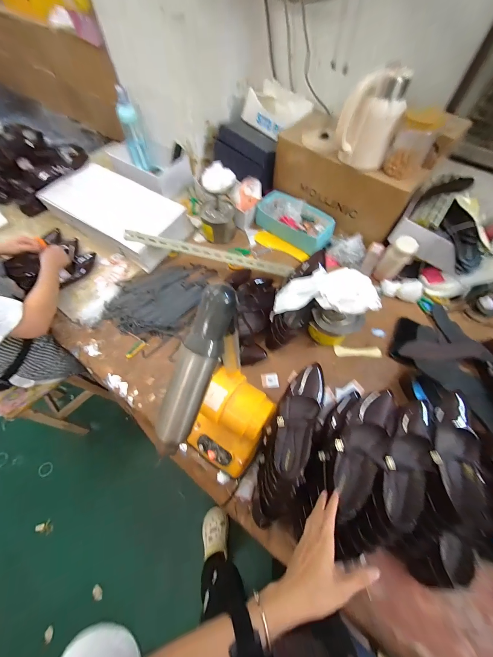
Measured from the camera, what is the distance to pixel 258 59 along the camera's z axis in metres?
0.976

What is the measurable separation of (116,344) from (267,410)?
0.542 m

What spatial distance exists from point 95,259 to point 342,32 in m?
1.103

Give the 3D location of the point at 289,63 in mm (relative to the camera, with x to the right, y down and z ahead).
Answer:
(159, -984, 939)

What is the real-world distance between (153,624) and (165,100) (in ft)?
5.950

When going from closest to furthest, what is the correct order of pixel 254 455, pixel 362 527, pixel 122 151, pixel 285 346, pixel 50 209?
pixel 362 527 < pixel 254 455 < pixel 285 346 < pixel 50 209 < pixel 122 151

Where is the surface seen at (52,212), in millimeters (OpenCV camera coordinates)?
(-801, -479, 1047)

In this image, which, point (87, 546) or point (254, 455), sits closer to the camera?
point (254, 455)

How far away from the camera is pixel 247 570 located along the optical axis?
3.842ft

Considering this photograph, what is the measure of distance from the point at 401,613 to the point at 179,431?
62.0cm

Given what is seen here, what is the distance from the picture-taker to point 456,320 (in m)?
0.885

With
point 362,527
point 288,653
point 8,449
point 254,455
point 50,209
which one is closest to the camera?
point 288,653

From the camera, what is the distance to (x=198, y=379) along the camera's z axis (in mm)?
351

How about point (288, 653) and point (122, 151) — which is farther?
point (122, 151)

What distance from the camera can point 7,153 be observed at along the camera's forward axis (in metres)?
0.939

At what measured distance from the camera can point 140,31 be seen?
0.838 m

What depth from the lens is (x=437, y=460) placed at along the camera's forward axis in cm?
49.7

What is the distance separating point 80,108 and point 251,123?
3.265ft

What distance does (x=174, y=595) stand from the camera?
33.70 inches

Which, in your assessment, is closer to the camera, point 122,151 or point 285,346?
point 285,346

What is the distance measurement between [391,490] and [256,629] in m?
0.352

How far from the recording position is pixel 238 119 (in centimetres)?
109.5

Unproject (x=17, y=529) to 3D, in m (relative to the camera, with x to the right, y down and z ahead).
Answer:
(-1.101, 0.966, 1.214)
